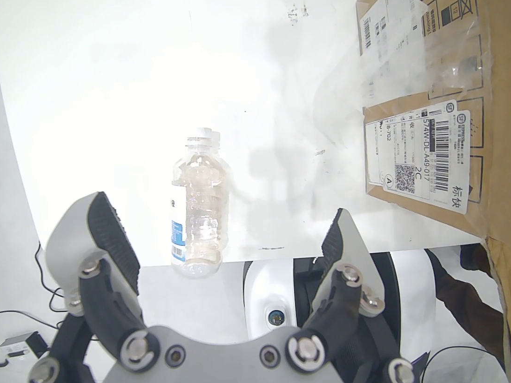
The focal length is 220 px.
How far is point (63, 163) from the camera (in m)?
0.316
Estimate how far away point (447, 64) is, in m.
0.151
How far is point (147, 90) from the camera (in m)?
0.286
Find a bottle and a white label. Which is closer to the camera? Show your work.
Bottle: pixel (198, 189), depth ≈ 26.9 cm
White label: pixel (418, 152), depth ≈ 19.4 cm
Comparison: 19.4 < 26.9
Closer to the camera: white label
